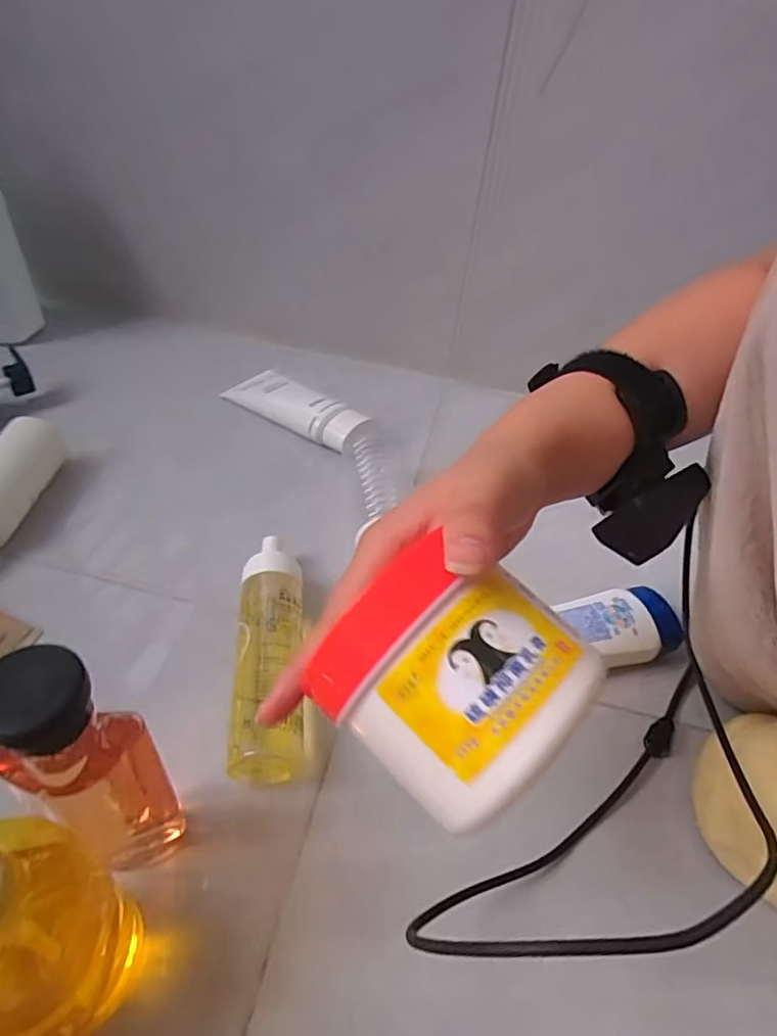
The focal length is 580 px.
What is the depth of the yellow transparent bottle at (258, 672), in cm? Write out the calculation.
Edge pixels: (266, 537), (266, 786)
Physical size ~ 17.2 cm
Size in pixels = 786 - 537 = 249 px
Depth = focal length * physical size / size in pixels = 580 * 17.2 / 249 = 40.1 cm
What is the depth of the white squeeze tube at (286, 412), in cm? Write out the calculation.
Edge pixels: (222, 393), (344, 450)
Physical size ~ 14.7 cm
Size in pixels = sqrt((344 - 222)**2 + (450 - 393)**2) = 135 px
Depth = focal length * physical size / size in pixels = 580 * 14.7 / 135 = 63.2 cm
